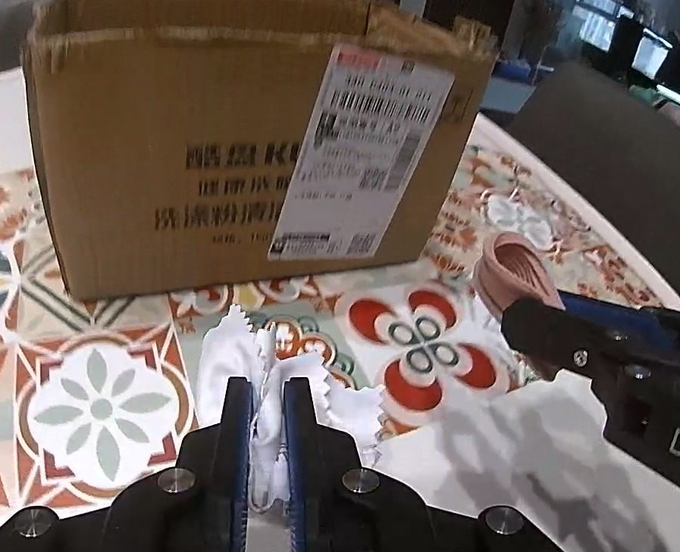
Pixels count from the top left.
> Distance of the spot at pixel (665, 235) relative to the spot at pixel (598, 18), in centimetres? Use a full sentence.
Between the spot at pixel (598, 18) and the spot at pixel (665, 235), the distance is 328.5 centimeters.
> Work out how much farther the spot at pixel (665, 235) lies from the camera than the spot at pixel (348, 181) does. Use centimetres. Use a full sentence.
The depth gap between the spot at pixel (348, 181) and the farther spot at pixel (665, 235) is 19.8 centimeters.
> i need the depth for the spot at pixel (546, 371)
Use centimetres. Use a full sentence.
The camera's distance to the spot at pixel (546, 371) comes out to 16.0 centimeters.
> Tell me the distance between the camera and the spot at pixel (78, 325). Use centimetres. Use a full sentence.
The distance from the camera to the spot at pixel (78, 325) is 22.1 centimeters.
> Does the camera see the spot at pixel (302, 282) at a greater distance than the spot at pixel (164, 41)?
yep
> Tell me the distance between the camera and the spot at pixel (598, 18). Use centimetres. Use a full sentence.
Measured from the camera, the spot at pixel (598, 18) is 267.1 centimeters away.
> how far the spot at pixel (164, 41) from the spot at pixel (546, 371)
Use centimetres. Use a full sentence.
As the crow flies, the spot at pixel (164, 41) to the spot at pixel (546, 371) is 19.0 centimeters.
